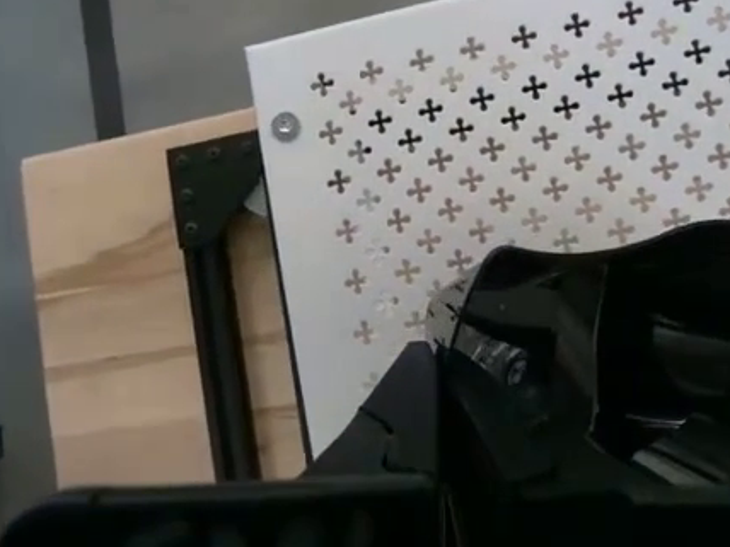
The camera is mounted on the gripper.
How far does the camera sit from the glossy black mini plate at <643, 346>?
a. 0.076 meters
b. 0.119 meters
b. 0.119 meters

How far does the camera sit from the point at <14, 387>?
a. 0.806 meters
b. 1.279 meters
b. 1.279 meters

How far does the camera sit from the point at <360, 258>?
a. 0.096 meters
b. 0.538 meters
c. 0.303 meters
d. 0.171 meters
d. 0.171 meters

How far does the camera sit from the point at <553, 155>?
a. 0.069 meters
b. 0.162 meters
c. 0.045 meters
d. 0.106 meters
b. 0.162 meters

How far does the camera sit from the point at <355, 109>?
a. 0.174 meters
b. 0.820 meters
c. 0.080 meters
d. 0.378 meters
a. 0.174 meters

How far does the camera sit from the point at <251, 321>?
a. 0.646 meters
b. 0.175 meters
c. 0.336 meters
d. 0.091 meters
c. 0.336 meters

